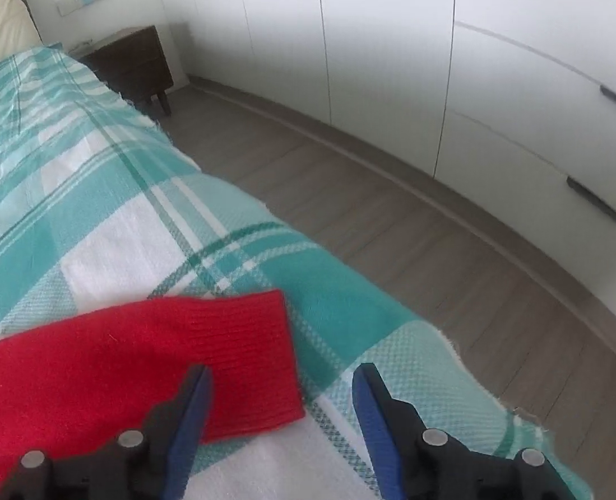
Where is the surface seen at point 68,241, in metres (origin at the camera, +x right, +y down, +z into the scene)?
(-0.173, -0.010, 0.209)

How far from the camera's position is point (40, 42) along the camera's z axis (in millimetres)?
921

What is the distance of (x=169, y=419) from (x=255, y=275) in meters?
0.103

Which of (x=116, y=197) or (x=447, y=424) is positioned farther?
(x=116, y=197)

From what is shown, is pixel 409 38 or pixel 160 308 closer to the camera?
pixel 160 308

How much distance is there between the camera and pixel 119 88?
1160 millimetres

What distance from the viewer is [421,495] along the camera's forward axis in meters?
0.061

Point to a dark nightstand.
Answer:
(133, 61)

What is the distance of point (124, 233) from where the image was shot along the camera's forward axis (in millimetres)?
202

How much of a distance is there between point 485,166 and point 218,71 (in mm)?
1194

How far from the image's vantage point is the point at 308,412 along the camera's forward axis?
0.463ft

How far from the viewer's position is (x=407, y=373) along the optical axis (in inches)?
5.78

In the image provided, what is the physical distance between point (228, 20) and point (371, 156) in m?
0.763

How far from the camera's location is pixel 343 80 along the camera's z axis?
88.1 cm

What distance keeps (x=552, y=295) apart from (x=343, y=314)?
0.778 meters

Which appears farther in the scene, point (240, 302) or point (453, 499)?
point (240, 302)

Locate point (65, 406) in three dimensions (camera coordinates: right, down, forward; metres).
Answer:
(-0.132, 0.083, 0.140)

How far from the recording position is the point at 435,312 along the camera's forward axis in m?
0.696
